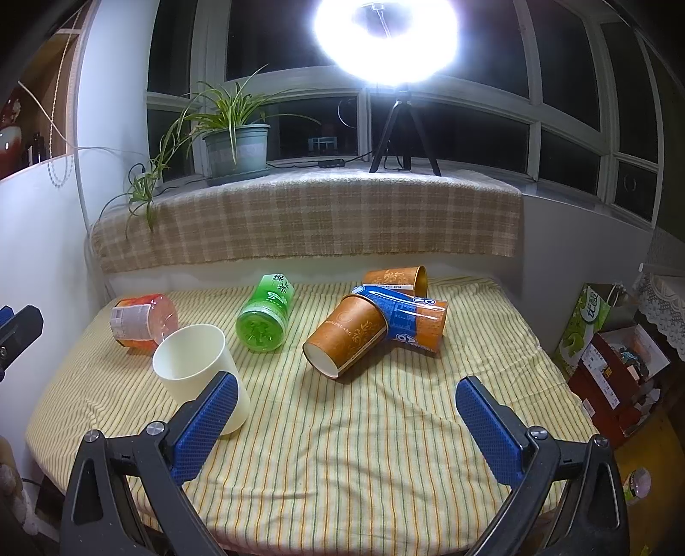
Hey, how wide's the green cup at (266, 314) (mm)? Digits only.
59
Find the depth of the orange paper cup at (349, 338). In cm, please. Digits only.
27.7
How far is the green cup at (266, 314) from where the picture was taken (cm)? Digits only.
30.5
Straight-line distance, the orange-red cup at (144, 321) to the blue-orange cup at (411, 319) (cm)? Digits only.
35.5
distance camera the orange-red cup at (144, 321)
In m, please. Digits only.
0.285
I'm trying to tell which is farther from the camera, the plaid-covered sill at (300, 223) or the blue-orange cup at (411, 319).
plaid-covered sill
